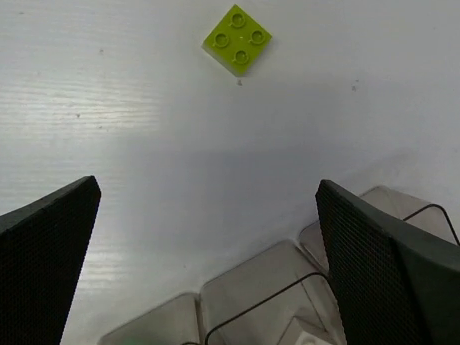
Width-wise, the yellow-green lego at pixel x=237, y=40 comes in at 31 mm.
